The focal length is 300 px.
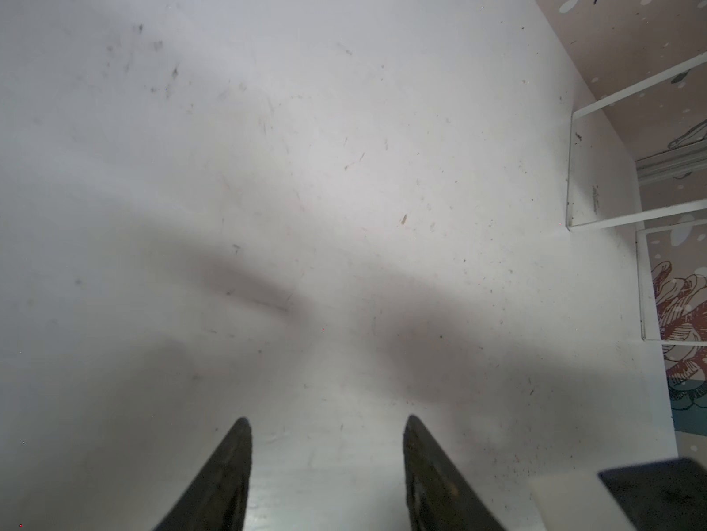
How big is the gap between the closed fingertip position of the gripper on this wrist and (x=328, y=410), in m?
0.05

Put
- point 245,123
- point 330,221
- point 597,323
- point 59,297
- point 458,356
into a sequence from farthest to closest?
point 597,323 > point 458,356 > point 330,221 > point 245,123 > point 59,297

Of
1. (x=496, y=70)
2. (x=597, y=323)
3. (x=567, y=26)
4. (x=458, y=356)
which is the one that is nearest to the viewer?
(x=458, y=356)

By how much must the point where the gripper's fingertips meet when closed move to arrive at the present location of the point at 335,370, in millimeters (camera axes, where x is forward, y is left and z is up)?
(54, 0, 1)

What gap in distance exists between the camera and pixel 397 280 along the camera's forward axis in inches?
7.28

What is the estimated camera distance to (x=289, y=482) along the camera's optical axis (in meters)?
0.13

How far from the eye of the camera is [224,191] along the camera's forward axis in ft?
0.41

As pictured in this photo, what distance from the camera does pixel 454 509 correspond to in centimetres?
6.4

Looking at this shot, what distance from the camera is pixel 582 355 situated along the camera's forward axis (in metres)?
0.35

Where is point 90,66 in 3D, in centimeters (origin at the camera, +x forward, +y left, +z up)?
(9.9, 9.6, 6.8)

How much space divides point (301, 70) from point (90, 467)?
18.3 centimetres

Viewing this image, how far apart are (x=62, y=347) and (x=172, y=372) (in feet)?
0.11

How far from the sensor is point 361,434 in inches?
6.02

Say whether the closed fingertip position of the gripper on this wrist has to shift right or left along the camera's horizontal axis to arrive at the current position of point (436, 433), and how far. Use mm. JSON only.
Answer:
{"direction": "right", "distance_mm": 59}

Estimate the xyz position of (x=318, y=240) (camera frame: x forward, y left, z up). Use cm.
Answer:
(15.2, 1.9, 1.2)

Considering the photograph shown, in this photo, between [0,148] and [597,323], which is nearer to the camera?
[0,148]

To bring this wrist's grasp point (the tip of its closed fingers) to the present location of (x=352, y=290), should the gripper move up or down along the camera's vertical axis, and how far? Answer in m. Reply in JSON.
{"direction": "up", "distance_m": 0.037}

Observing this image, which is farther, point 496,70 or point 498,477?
point 496,70

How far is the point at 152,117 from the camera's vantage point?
0.360ft

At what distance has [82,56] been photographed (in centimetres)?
9.8

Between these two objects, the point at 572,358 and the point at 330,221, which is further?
the point at 572,358

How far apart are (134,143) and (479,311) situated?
233mm

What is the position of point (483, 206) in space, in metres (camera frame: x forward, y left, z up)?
(0.265, -0.110, 0.047)

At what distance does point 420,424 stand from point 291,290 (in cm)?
7.6

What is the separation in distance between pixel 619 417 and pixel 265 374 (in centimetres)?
46.8

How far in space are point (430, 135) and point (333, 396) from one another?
7.30 inches

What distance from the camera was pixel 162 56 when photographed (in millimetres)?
115
